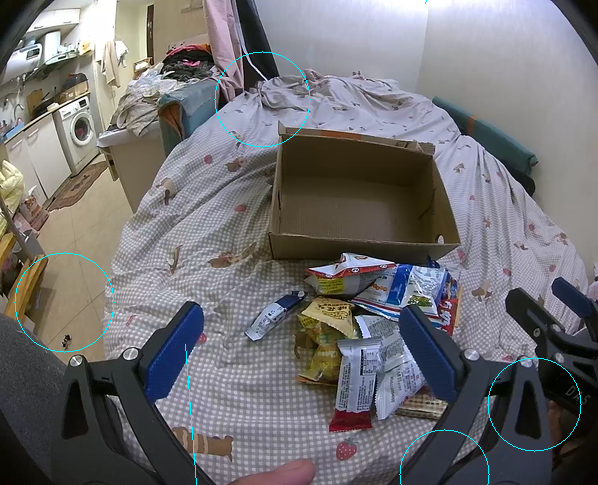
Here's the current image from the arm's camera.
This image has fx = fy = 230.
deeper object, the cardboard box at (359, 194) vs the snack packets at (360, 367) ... the cardboard box
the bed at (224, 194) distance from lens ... 43 cm
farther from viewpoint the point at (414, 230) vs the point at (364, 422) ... the point at (414, 230)
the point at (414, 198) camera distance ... 43 cm
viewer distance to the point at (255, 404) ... 20 cm
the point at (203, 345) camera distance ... 24 cm
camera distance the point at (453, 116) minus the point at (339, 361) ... 90 cm
